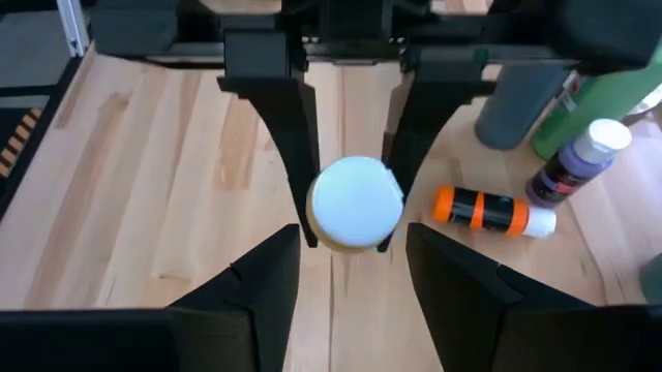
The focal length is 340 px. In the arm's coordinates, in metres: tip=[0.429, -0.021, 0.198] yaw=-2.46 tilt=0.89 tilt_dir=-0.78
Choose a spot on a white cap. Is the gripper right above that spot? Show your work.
White cap: at (357, 202)
Where the gripper would land: (361, 240)
Error right in the picture ~ 0.000 m
Error up in the picture ~ 0.005 m
Picture right, in the arm's axes = (cos(yaw), sin(yaw)) = (cos(-2.46), sin(-2.46)) = (-0.777, -0.630)
Picture up, in the arm's axes = (-sin(yaw), cos(yaw)) = (0.630, -0.777)
Move = error right * picture right + error up * picture up = 0.000 * (-0.777, -0.630) + 0.005 * (0.630, -0.777) = (0.003, -0.004) m
New position = tip + move = (0.429, -0.021) + (0.003, -0.004) = (0.432, -0.025) m
Length of the move = sqrt(0.003**2 + (-0.004)**2) = 0.005 m
Lined up (within 0.02 m)? 0.005 < 0.02, so yes
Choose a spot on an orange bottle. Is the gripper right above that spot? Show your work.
Orange bottle: at (486, 209)
Where the gripper would land: (361, 240)
Error right in the picture ~ 0.103 m
Error up in the picture ~ 0.085 m
Picture right, in the arm's axes = (cos(yaw), sin(yaw)) = (cos(-2.46), sin(-2.46)) = (-0.777, -0.630)
Picture up, in the arm's axes = (-sin(yaw), cos(yaw)) = (0.630, -0.777)
Move = error right * picture right + error up * picture up = 0.103 * (-0.777, -0.630) + 0.085 * (0.630, -0.777) = (-0.026, -0.131) m
New position = tip + move = (0.429, -0.021) + (-0.026, -0.131) = (0.403, -0.152) m
Length of the move = sqrt((-0.026)**2 + (-0.131)**2) = 0.134 m
Lined up (within 0.02 m)? 0.134 >= 0.02, so no
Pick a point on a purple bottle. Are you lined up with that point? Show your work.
Purple bottle: at (573, 165)
Where the gripper would land: (361, 240)
Error right in the picture ~ 0.162 m
Error up in the picture ~ 0.101 m
Picture right, in the arm's axes = (cos(yaw), sin(yaw)) = (cos(-2.46), sin(-2.46)) = (-0.777, -0.630)
Picture up, in the arm's axes = (-sin(yaw), cos(yaw)) = (0.630, -0.777)
Move = error right * picture right + error up * picture up = 0.162 * (-0.777, -0.630) + 0.101 * (0.630, -0.777) = (-0.062, -0.181) m
New position = tip + move = (0.429, -0.021) + (-0.062, -0.181) = (0.367, -0.202) m
Length of the move = sqrt((-0.062)**2 + (-0.181)**2) = 0.191 m
Lined up (within 0.02 m)? 0.191 >= 0.02, so no
